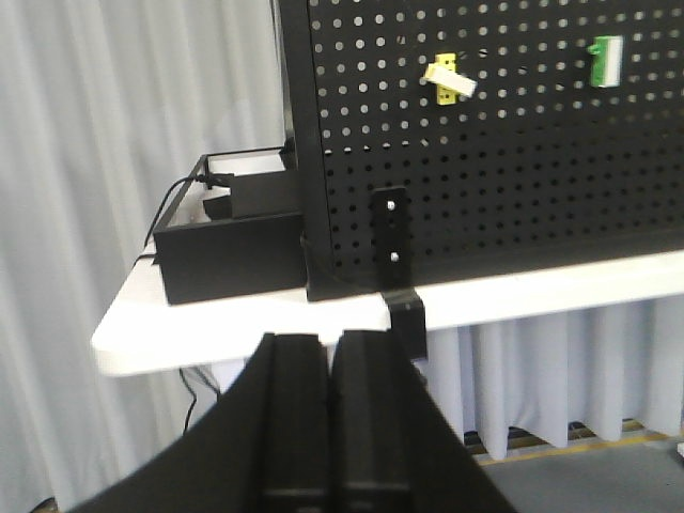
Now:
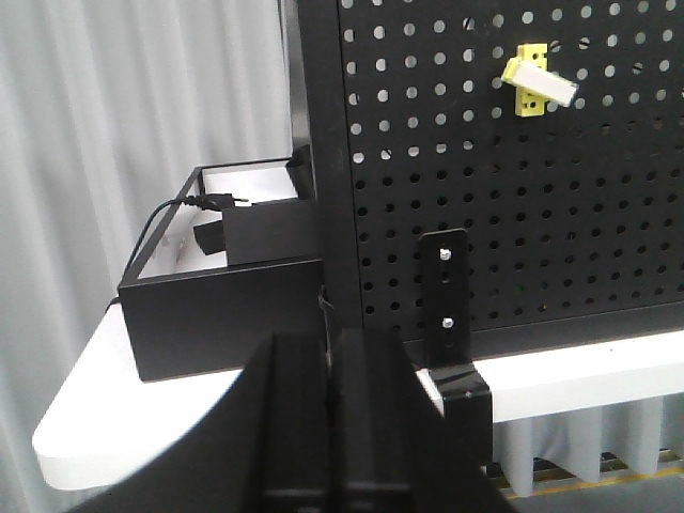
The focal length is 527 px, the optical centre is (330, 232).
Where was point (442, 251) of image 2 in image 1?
[389, 203]
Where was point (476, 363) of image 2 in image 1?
[416, 288]
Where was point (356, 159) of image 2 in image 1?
[325, 135]
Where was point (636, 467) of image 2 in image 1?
[602, 435]
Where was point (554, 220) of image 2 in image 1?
[469, 180]
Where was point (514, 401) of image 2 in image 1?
[442, 312]
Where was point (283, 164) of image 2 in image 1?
[277, 152]
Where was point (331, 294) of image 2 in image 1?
[309, 235]
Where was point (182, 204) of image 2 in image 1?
[194, 181]
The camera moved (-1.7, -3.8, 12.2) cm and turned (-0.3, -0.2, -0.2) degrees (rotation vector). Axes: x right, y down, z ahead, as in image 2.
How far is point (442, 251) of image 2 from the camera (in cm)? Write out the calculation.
Same point in image 1: (389, 203)
Lens distortion: small
Without the rotation = (389, 203) rotated by (0.3, 0.2, 0.2) degrees = (391, 200)
Disparity in x = 391 - 442 = -51 px
Pixels from centre = 391 - 330 = 61 px
Depth = (focal length × move right - pixels from centre × move ahead) / disparity = (527 × (-1.7) - 61 × 12.2) / (-51) = (-895.9 - 744.2) / (-51) = -1640.1 / (-51) = 32.2 cm
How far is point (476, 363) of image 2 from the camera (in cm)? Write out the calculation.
Same point in image 1: (416, 288)
Lens distortion: small
Without the rotation = (416, 288) rotated by (0.3, 0.2, 0.2) degrees = (418, 286)
Disparity in y = 286 - 363 = -77 px
Pixels from centre = 286 - 232 = 54 px
Depth = (focal length × move down - pixels from centre × move ahead) / disparity = (527 × (-3.8) - 54 × 12.2) / (-77) = (-2002.6 - 658.8) / (-77) = -2661.4 / (-77) = 34.6 cm
